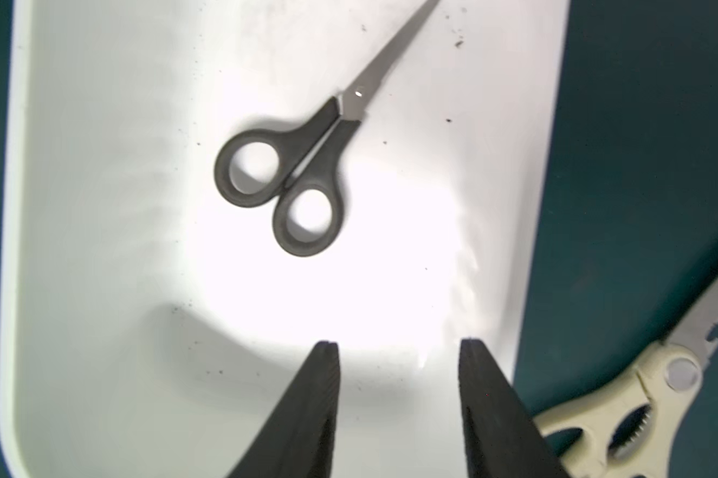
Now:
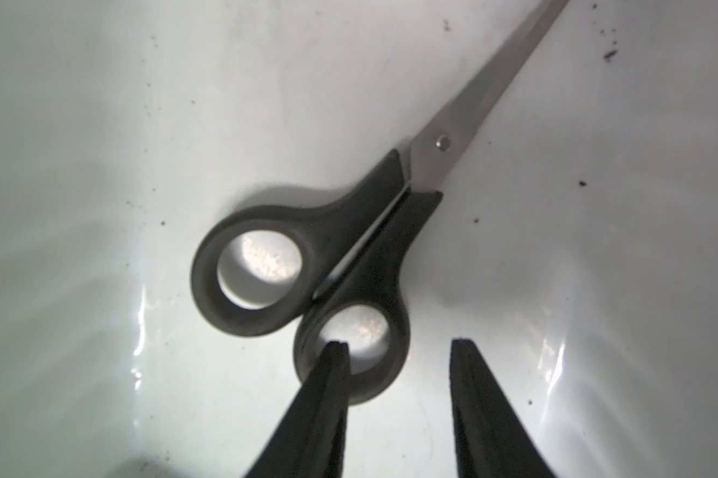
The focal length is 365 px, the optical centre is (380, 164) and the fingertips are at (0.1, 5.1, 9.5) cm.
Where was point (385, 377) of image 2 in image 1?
[326, 238]
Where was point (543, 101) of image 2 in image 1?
[421, 70]
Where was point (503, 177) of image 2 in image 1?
[400, 116]
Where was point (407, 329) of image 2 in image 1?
[342, 208]
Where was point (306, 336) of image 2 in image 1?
[281, 209]
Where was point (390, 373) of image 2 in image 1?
[330, 235]
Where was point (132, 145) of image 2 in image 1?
[184, 95]
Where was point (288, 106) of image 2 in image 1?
[273, 73]
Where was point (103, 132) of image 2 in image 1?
[167, 85]
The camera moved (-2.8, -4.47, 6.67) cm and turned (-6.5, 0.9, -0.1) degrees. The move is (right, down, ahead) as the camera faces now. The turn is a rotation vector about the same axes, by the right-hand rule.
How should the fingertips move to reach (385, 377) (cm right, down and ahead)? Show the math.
Match in image 1: (326, 238)
Lens distortion: small
With the camera's turn undone = (326, 238) rotated by (6.5, -0.9, 0.1) degrees = (321, 196)
Disparity in y = 196 - 377 = -181 px
Pixels from centre = 196 - 164 = 32 px
Depth = (focal length * move down - pixels from centre * move ahead) / disparity = (365 * (-4.47) - 32 * 6.67) / (-181) = (-1631.55 - 213.44) / (-181) = -1844.99 / (-181) = 10.2 cm
Right of the camera ~ 0.1 cm
Down from the camera ~ 5.6 cm
Offset = (right, down, depth) - fingertips = (0.1, 5.6, 10.2) - (0.1, 5.1, 9.5) = (0.0, 0.5, 0.7) cm
Between the fingers? yes
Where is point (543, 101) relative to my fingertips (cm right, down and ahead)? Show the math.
Match in image 1: (421, 70)
Lens distortion: small
With the camera's turn undone = (421, 70) rotated by (6.5, -0.9, 0.1) degrees = (417, 25)
Disparity in x = 417 - 543 = -126 px
Pixels from centre = 417 - 380 = 37 px
Depth = (focal length * move right - pixels from centre * move ahead) / disparity = (365 * (-2.8) - 37 * 6.67) / (-126) = (-1022 - 246.79) / (-126) = -1268.79 / (-126) = 10.1 cm
Right of the camera = (x - centre x) * depth / focal length = (543 - 380) * 10.1 / 365 = 4.5 cm
Down from the camera = (y - centre y) * depth / focal length = (101 - 164) * 10.1 / 365 = -1.7 cm
Offset = (right, down, depth) - fingertips = (4.5, -1.7, 10.1) - (0.1, 5.1, 9.5) = (4.4, -6.8, 0.6) cm
Between the fingers? no
